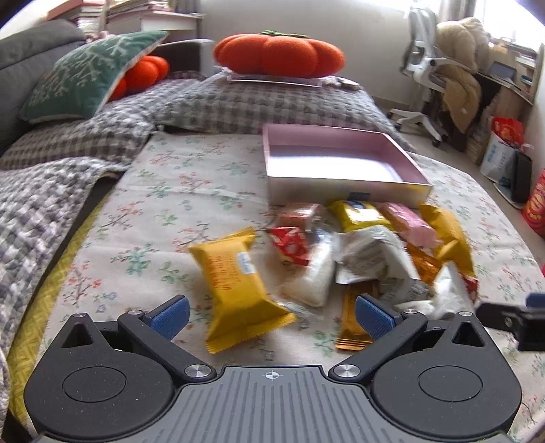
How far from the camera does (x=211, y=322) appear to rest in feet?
0.640

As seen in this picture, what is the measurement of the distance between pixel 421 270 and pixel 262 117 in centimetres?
42.5

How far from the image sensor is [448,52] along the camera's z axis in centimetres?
108.7

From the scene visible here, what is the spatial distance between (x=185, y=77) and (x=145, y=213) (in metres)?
0.688

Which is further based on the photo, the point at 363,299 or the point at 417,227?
the point at 417,227

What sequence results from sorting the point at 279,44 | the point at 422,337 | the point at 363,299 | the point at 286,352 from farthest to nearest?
1. the point at 279,44
2. the point at 286,352
3. the point at 363,299
4. the point at 422,337

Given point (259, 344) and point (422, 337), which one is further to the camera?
point (259, 344)

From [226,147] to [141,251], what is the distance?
0.271 m

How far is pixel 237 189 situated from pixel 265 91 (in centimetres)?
31.8

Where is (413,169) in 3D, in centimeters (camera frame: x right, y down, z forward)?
(23.3, -11.0, 37.0)

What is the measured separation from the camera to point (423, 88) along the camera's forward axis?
1651mm

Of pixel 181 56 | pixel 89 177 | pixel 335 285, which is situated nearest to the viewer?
pixel 335 285

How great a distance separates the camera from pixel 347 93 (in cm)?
62.4

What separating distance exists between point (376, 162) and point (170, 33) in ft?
6.595

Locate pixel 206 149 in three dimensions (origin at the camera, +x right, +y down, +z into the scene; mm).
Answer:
(-124, -159, 443)

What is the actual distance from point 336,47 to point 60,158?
7.431 feet

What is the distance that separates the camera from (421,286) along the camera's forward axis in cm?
21.5

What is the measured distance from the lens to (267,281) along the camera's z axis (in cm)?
25.4

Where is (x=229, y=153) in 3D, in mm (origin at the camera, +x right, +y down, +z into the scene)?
(-79, -147, 434)

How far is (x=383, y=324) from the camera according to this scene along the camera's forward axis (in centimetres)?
10.0

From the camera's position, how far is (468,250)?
254mm

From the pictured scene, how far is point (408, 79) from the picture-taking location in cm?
186.4

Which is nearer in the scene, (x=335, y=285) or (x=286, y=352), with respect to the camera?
(x=286, y=352)
